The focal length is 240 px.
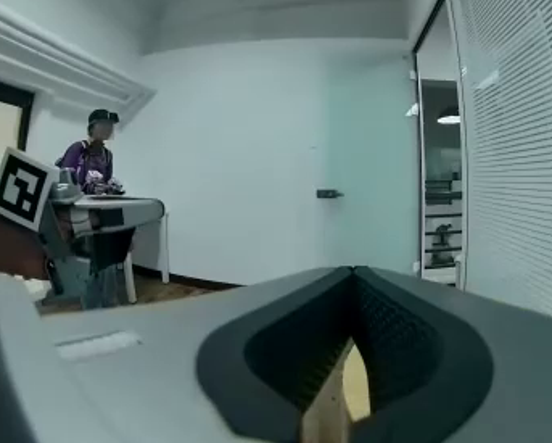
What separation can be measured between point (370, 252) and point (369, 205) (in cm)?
41.3

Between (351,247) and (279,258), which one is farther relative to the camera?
(279,258)

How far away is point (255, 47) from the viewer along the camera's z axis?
6.646 ft

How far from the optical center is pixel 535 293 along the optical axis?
1.752ft

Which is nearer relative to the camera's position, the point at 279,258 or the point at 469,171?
the point at 469,171

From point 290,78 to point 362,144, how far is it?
0.911 m

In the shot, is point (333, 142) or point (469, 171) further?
point (333, 142)

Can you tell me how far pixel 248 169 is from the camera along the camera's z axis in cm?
225.3

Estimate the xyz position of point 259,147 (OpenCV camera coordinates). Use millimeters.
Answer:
(-164, -654, 2177)

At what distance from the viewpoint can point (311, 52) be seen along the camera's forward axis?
185.3cm

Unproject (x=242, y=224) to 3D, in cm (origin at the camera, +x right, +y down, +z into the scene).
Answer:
(-31.2, 3.2, 237.7)

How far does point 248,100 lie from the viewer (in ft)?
7.004

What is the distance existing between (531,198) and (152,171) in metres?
3.077

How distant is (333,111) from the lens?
6.205ft

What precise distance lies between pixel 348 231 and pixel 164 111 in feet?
7.366

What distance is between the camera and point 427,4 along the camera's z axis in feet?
3.177

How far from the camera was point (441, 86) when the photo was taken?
1756 mm

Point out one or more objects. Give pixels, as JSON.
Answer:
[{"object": "table", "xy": [329, 442]}]
